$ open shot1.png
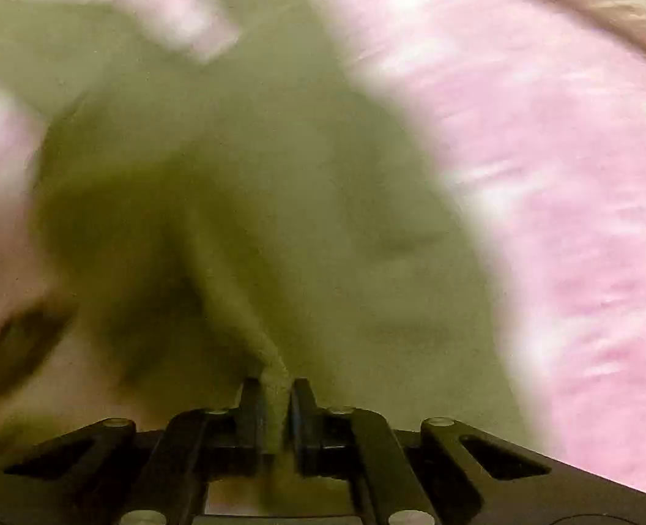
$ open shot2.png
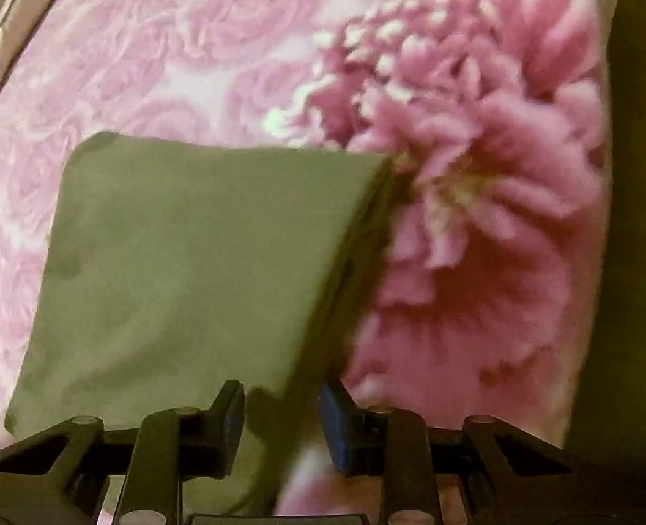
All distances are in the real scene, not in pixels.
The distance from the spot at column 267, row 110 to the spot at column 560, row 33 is 15.7 centimetres.
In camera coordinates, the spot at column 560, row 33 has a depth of 17.9 centimetres.
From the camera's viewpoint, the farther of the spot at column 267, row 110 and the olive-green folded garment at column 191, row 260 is the spot at column 267, row 110.
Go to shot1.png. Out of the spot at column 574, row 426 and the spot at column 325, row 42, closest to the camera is the spot at column 574, row 426.
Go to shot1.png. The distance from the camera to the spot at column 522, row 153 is 29.4 centimetres.
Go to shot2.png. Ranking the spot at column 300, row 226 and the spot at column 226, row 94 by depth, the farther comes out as the spot at column 226, row 94.
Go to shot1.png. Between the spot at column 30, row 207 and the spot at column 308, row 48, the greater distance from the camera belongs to the spot at column 308, row 48.
